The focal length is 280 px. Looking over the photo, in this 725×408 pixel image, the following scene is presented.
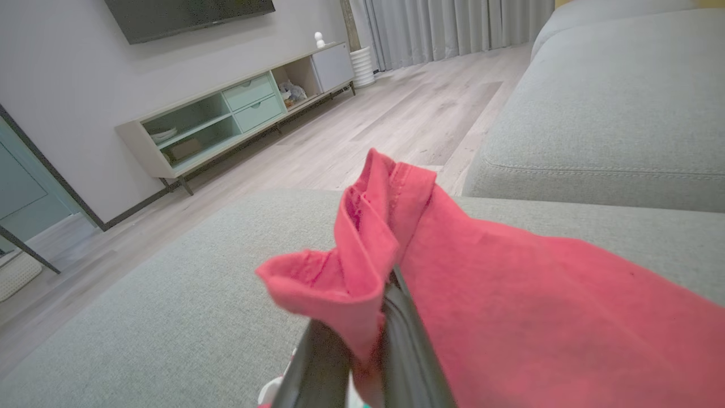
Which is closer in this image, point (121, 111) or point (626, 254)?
point (626, 254)

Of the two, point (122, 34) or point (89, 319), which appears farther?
point (122, 34)

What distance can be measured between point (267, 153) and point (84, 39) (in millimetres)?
1150

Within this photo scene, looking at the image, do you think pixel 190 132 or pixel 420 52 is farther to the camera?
pixel 420 52

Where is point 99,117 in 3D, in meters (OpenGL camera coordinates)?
(-1.536, 0.641, -1.565)

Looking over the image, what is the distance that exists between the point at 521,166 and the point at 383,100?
2.18 m

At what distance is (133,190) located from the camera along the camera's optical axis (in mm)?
1755

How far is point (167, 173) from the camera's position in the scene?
1.67m

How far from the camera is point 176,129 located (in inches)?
67.83

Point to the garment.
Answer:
(509,294)

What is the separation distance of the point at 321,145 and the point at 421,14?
2.33 meters

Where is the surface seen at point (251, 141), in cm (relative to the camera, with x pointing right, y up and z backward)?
(-96.8, 74.2, -241.9)

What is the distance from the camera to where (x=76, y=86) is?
1.46m

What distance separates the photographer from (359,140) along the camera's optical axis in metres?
1.69

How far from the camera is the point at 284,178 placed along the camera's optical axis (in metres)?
1.54

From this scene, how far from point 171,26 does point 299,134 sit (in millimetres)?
1034

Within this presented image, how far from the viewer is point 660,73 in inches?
16.90

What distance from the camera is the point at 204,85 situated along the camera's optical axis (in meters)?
2.01
